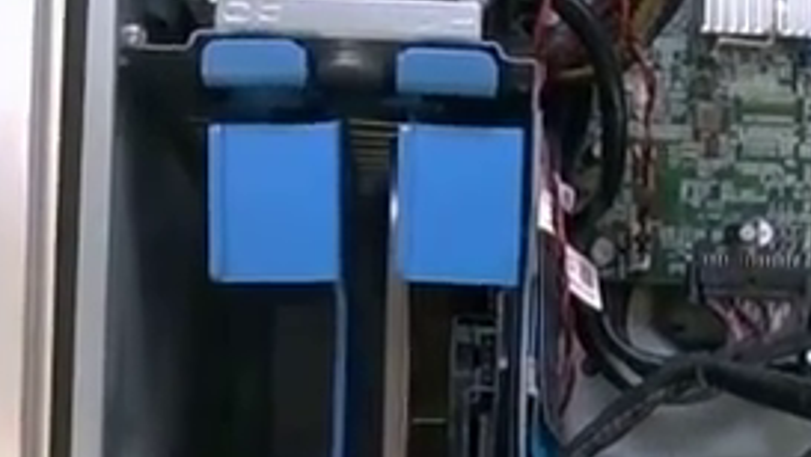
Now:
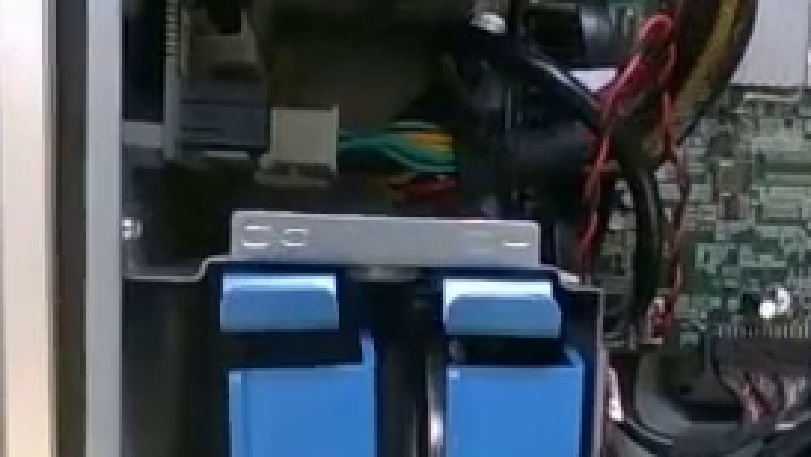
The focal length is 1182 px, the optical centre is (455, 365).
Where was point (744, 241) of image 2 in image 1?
[725, 177]
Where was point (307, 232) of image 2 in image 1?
[280, 9]
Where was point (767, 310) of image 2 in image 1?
[750, 239]
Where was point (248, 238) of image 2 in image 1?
[229, 14]
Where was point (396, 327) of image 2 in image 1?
[362, 111]
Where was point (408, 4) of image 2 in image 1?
out of view
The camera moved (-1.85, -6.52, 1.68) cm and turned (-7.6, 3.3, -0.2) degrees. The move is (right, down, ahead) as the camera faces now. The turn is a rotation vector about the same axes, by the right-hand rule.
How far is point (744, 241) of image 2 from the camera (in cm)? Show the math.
In image 1: (725, 177)
Lens distortion: small
Without the rotation = (725, 177) rotated by (7.6, -3.3, 0.2) degrees = (662, 16)
Disparity in y = 16 - 241 = -225 px
Pixels from centre = 16 - 365 = -349 px
Depth = (focal length × move down - pixels from centre × move ahead) / disparity = (1182 × (-6.52) - (-349) × 1.68) / (-225) = (-7706.64 - (-586.32)) / (-225) = -7120.32 / (-225) = 31.6 cm
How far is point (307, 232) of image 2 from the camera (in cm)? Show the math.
In image 1: (280, 9)
Lens distortion: small
Without the rotation = (280, 9) rotated by (7.6, -3.3, 0.2) degrees = (200, -176)
Disparity in y = -176 - 232 = -408 px
Pixels from centre = -176 - 365 = -541 px
Depth = (focal length × move down - pixels from centre × move ahead) / disparity = (1182 × (-6.52) - (-541) × 1.68) / (-408) = (-7706.64 - (-908.88)) / (-408) = -6797.76 / (-408) = 16.7 cm
